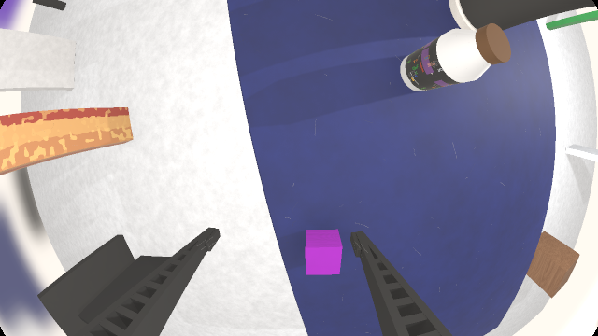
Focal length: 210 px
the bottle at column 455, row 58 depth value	119 millimeters.
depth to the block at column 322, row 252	228 millimeters.
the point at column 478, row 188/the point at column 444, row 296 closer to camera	The point at column 478, row 188.
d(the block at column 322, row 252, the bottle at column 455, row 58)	236 millimeters.
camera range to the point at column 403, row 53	213 millimeters.
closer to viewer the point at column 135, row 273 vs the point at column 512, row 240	The point at column 512, row 240.
